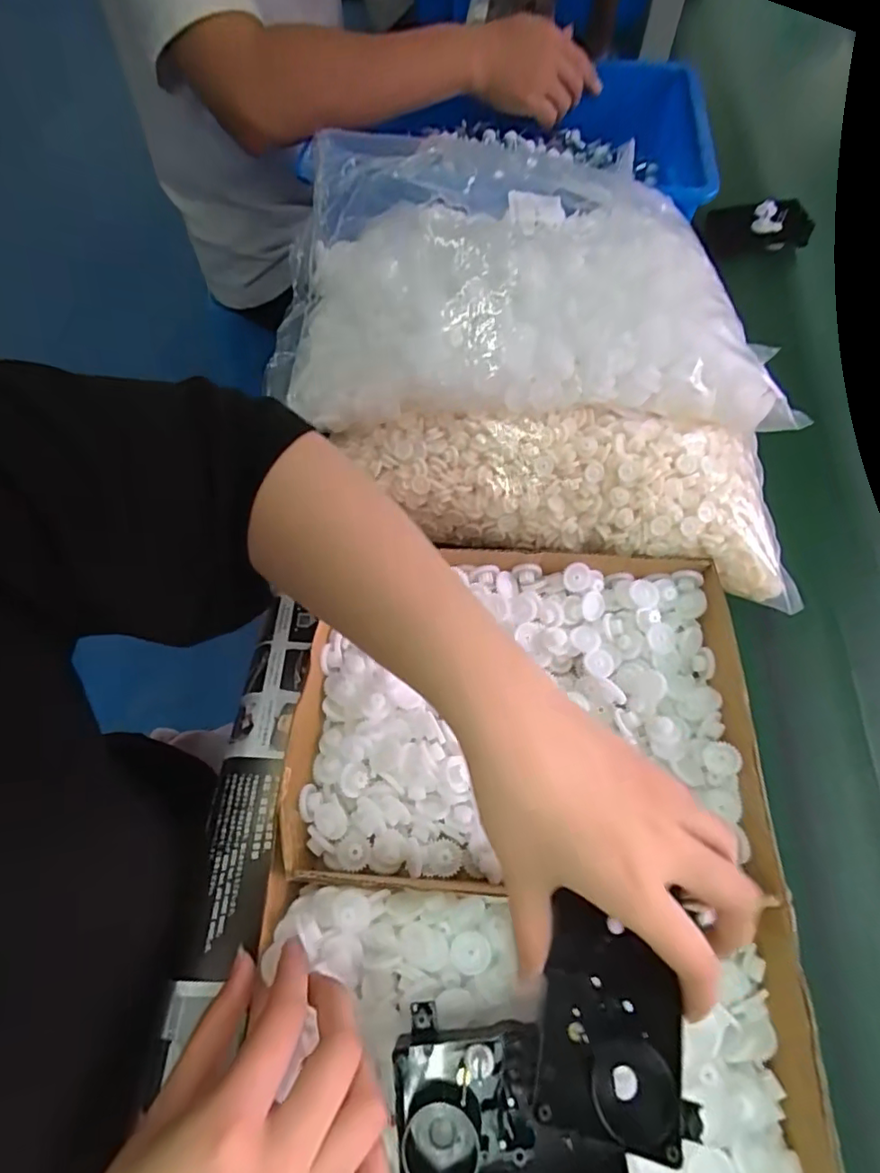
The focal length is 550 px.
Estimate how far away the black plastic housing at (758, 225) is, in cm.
60.3
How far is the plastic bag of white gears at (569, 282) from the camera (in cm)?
39.9
